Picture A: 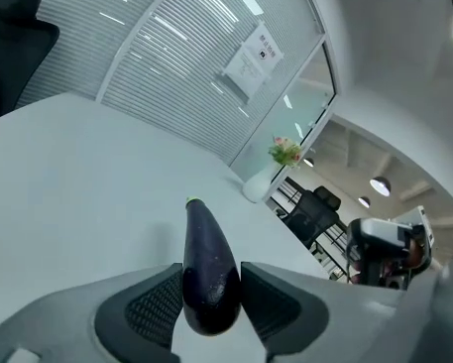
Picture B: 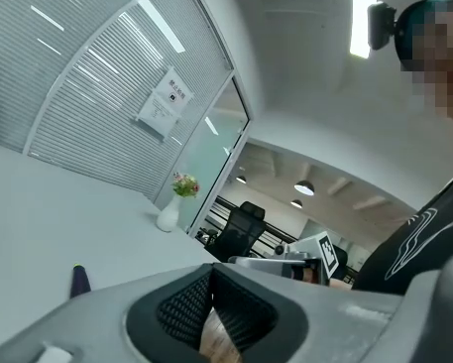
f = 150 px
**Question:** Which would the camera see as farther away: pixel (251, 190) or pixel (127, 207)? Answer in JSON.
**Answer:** {"result": "pixel (251, 190)"}

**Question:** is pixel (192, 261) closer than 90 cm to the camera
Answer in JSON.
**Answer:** {"result": true}

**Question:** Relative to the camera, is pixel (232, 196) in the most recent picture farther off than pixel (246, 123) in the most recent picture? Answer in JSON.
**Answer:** {"result": true}

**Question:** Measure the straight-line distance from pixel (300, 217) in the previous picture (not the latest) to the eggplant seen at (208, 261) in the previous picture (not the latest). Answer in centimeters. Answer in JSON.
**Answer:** {"result_cm": 186.4}

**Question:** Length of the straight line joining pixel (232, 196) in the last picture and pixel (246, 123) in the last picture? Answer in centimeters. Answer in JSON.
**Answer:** {"result_cm": 412.8}

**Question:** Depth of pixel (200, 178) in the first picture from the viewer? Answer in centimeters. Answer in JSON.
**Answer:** {"result_cm": 53.4}

